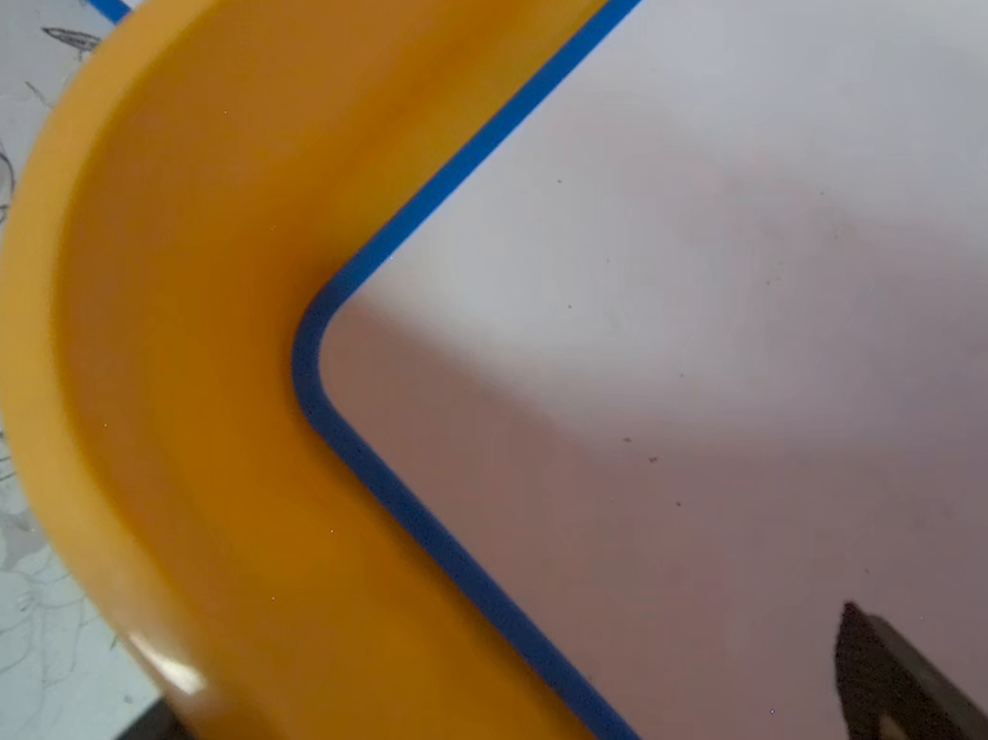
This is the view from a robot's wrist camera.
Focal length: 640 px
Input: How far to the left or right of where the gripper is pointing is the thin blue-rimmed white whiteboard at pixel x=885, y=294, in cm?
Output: 8.1 cm to the right.
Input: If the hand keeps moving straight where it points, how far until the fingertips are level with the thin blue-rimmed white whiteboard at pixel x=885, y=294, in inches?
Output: 3.2 in.
